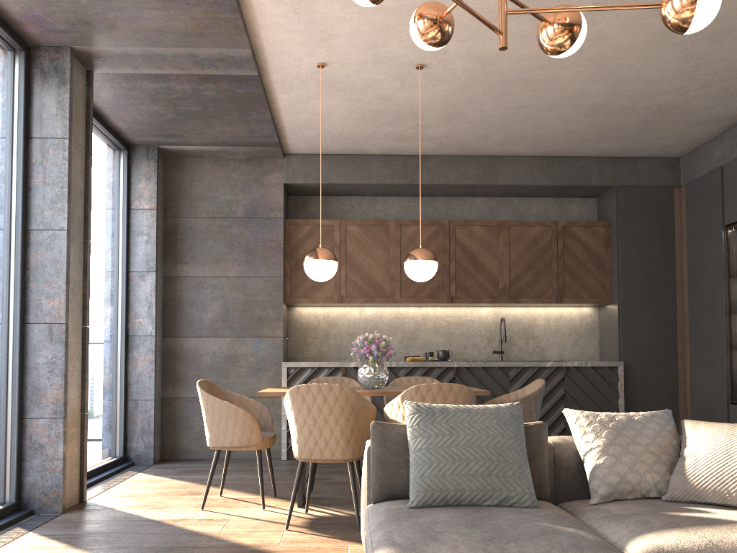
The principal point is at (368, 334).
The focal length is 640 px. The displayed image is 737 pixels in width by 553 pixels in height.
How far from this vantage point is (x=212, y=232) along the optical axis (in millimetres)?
6353

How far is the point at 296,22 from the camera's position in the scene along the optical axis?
394 centimetres

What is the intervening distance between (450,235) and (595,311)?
1843 millimetres

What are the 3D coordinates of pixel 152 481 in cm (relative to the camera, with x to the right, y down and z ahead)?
(-174, 118, 511)

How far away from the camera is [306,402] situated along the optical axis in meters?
3.57

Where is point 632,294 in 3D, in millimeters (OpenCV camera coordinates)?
(2689, -413, 6463)

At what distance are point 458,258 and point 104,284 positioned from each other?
3403 mm

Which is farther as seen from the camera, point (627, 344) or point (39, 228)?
point (627, 344)

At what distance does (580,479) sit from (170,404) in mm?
4470

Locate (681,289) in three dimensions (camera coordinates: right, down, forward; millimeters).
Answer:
(3189, -458, 6481)

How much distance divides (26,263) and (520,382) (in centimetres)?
443

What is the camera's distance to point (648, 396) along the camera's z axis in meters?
6.43

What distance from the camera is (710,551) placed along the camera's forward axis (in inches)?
81.4

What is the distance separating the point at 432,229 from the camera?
21.6ft

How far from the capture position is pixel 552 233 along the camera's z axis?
261 inches

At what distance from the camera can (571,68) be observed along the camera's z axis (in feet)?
15.0

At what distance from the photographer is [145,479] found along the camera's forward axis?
5200 mm

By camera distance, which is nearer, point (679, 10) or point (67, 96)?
point (679, 10)

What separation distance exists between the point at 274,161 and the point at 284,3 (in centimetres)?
272

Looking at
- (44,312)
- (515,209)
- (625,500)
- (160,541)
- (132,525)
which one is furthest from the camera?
(515,209)

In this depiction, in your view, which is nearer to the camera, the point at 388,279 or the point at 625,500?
the point at 625,500

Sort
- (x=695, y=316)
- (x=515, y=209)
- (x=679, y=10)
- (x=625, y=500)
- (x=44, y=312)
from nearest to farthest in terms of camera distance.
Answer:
(x=679, y=10)
(x=625, y=500)
(x=44, y=312)
(x=695, y=316)
(x=515, y=209)

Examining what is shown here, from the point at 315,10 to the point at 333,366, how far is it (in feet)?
10.8
